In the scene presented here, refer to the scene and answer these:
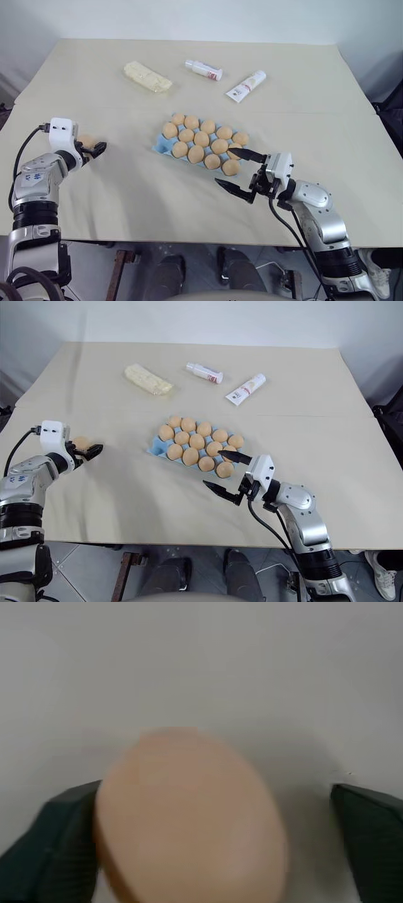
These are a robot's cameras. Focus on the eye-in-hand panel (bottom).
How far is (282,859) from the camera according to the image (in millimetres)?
78

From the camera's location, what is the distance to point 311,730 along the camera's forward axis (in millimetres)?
120

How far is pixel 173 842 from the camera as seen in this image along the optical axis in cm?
7.2

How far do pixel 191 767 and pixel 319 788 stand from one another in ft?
0.154

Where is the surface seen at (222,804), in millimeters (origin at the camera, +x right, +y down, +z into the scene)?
(5, 11, 77)

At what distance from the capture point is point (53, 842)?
64 millimetres

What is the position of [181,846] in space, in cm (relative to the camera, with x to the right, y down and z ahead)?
(-0.4, 1.9, 7.1)

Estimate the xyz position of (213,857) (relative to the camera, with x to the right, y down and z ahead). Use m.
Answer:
(0.002, 0.021, 0.071)

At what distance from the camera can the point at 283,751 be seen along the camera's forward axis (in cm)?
11.6

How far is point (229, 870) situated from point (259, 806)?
17 millimetres

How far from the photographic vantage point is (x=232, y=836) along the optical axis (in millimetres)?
73

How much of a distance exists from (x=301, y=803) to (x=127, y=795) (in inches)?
2.11

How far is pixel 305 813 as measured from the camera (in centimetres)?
10.4

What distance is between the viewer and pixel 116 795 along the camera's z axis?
79mm

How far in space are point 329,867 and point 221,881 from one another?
3.9 cm

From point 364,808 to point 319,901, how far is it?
27 millimetres

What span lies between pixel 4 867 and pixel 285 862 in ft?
0.185

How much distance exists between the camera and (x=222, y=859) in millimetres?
71
